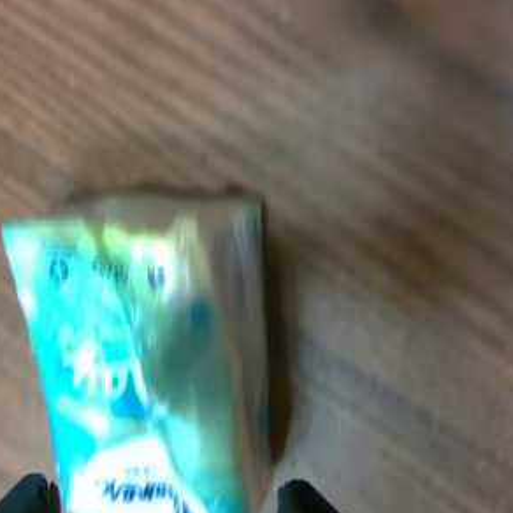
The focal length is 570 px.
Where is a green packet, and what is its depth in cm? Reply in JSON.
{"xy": [137, 271], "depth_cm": 10.3}
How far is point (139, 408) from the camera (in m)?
0.111
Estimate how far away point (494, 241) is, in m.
0.105
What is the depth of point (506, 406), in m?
0.115
